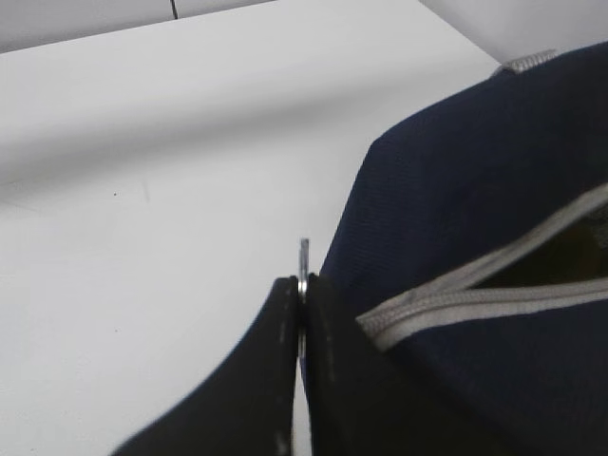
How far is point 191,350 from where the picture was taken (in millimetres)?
331

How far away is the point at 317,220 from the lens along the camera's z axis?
0.41 meters

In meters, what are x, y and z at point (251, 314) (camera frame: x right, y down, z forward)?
(-0.041, 0.078, 0.348)

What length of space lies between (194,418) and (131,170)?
43.6 centimetres

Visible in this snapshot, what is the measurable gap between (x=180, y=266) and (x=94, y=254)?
0.08 meters

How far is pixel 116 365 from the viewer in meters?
0.33

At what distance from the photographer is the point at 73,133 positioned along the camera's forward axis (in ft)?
1.67

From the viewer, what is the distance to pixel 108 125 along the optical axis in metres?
0.52

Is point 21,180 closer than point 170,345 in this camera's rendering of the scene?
No

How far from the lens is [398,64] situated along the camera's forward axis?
58.8cm

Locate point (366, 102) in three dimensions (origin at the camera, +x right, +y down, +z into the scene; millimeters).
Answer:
(68, -124, 533)

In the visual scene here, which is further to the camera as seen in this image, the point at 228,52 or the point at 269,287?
the point at 228,52

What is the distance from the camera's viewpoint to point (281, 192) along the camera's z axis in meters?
0.44

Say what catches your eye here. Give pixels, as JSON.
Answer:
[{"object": "metal zipper pull ring", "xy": [304, 255]}]

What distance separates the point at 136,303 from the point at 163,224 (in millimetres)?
80

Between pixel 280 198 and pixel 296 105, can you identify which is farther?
pixel 296 105

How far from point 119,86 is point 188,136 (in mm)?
140

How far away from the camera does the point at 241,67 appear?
1.939 ft
